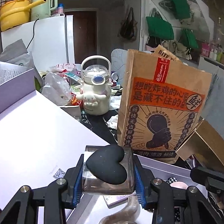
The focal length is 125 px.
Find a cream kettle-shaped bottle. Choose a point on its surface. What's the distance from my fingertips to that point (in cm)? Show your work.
Where the fingertips would meet: pixel (107, 158), depth ≈ 13.1 cm
Cream kettle-shaped bottle: pixel (95, 90), depth ≈ 33.3 cm
Ahead = object depth − fingertip depth = 33.3 − 13.1 = 20.2 cm
Right of the fingertips ≈ -3.4 cm
Down from the fingertips ≈ -13.3 cm
Total distance = √(ahead² + right² + down²) = √(20.2² + (-3.4)² + (-13.3)²) = 24.4 cm
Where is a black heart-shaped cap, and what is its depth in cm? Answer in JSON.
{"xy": [107, 165], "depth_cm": 9.2}
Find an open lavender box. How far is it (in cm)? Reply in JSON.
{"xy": [17, 142], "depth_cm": 15.8}
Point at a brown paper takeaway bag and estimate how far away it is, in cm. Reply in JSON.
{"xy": [161, 110], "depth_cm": 18.3}
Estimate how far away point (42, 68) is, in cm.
63.6
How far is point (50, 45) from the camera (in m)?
0.583
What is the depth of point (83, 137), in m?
0.219
